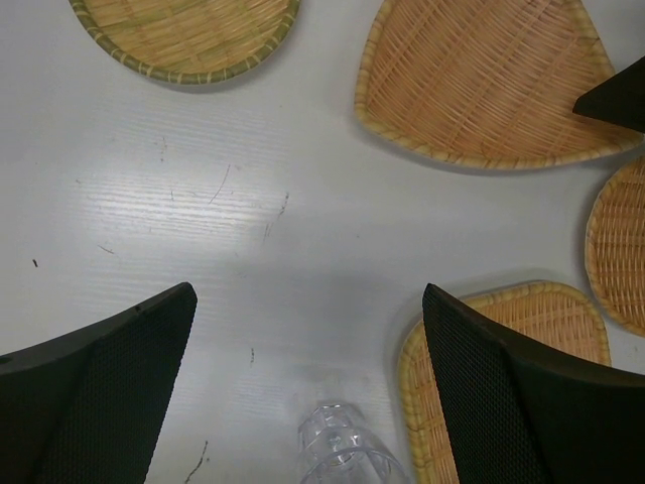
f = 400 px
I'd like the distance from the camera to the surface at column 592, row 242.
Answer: 34.8 cm
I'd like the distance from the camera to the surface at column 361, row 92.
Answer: 30.2 cm
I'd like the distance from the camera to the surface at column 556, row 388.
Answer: 6.1 cm
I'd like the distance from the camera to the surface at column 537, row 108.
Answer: 33.6 cm
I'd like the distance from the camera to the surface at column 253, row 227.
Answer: 33.2 cm
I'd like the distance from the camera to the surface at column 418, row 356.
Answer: 34.0 cm
